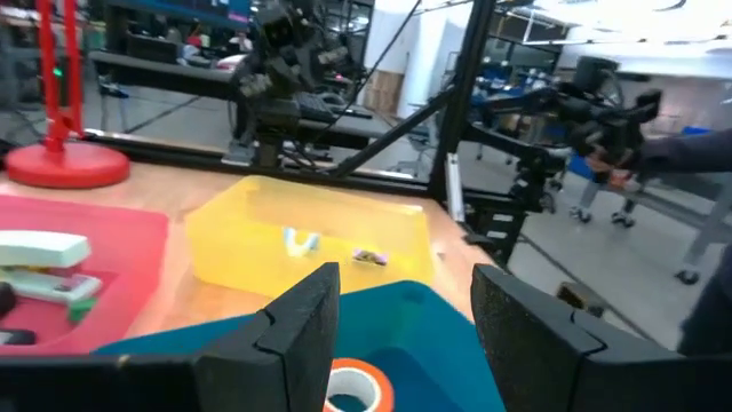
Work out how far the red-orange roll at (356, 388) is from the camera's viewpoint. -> Around 27.9 centimeters.
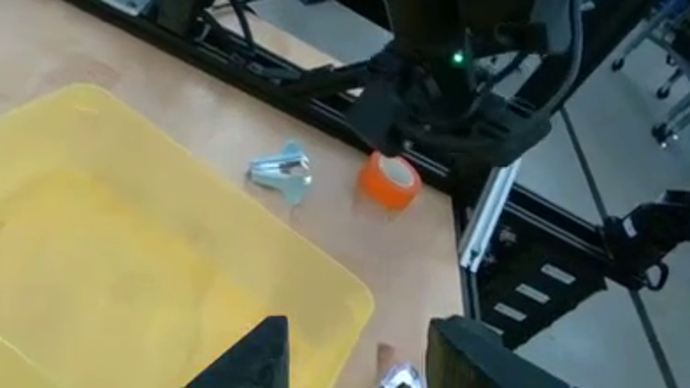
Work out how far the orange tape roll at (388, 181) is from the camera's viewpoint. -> Around 58.8 centimeters.
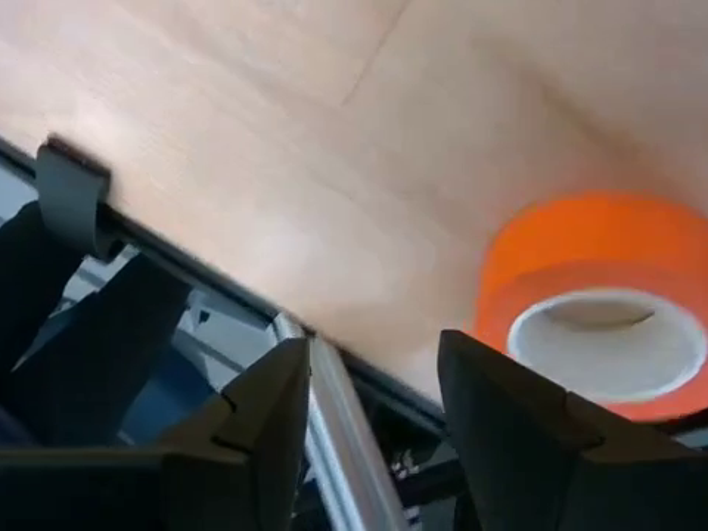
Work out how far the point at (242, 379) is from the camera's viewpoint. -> Around 7.7 centimeters.
